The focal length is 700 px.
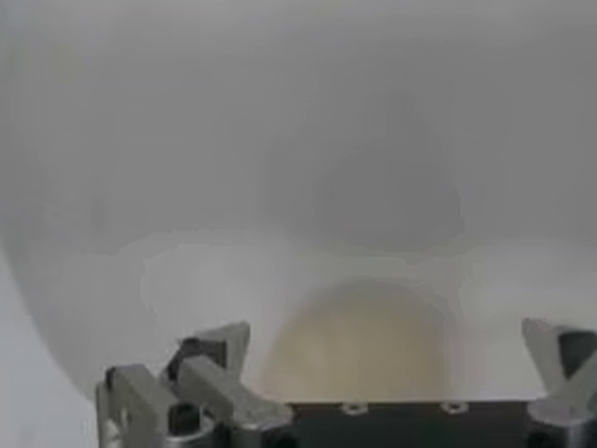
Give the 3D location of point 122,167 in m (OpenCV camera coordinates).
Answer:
(-0.075, -0.025, 0.308)

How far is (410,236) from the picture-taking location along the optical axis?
306mm

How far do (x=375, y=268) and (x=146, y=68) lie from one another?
132mm

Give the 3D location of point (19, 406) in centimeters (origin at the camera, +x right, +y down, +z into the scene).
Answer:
(-12.2, 8.0, 32.2)

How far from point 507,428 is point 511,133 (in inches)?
6.90

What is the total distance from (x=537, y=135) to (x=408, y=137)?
2.25 inches

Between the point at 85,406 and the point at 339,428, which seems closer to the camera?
the point at 339,428

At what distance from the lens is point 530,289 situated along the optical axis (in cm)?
30.4

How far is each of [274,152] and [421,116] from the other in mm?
67

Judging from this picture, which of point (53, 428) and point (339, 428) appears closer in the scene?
point (339, 428)

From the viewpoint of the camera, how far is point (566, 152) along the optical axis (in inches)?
11.72

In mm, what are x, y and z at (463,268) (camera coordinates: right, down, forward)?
(74, 19, 306)

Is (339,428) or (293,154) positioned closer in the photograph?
(339,428)

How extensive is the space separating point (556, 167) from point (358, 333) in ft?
0.38

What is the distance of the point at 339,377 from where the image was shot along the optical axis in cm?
31.1

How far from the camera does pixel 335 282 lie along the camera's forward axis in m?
0.31

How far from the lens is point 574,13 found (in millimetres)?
289

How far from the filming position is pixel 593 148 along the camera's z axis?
0.970 feet

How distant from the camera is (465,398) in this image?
309 millimetres

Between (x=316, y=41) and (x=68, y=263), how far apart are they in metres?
0.14

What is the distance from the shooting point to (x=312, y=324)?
31.1 centimetres
